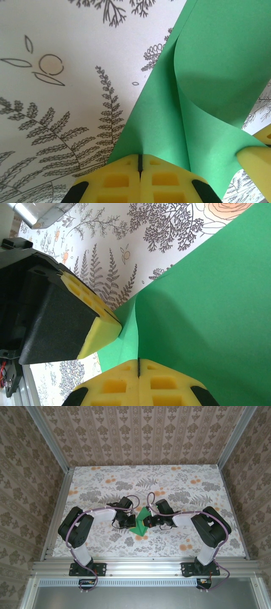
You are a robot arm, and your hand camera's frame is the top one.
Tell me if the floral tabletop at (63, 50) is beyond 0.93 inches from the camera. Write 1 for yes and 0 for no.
1
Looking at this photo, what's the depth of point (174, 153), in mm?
From where the picture was taken, point (174, 153) is about 104 millimeters away.
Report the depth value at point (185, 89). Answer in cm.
The distance from the camera to point (185, 89) is 8.7 centimeters.
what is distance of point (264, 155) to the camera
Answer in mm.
The distance from the camera to point (264, 155) is 77 millimeters.
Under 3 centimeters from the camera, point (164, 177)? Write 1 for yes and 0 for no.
0
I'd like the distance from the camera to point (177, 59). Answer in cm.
Point (177, 59) sits 7.8 centimeters from the camera.
